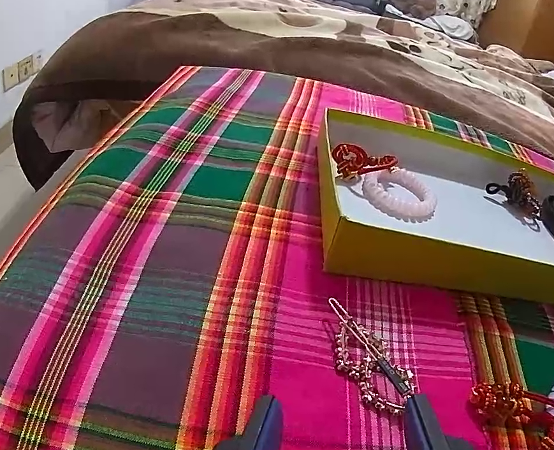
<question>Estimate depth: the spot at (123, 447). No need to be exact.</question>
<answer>Around 11 cm</answer>
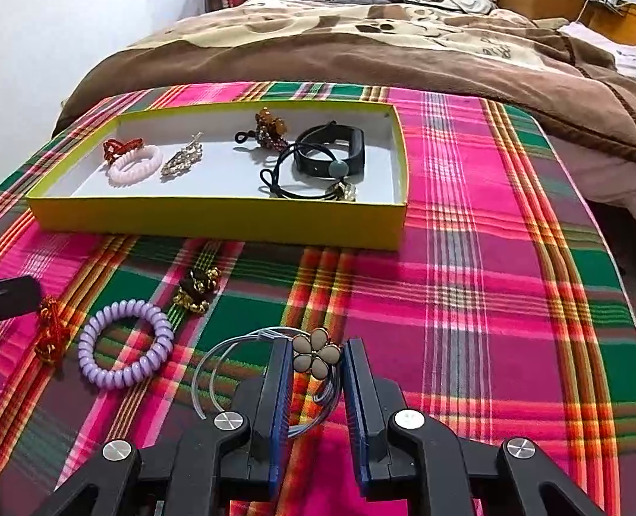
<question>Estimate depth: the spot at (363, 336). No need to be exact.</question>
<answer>Around 17 cm</answer>
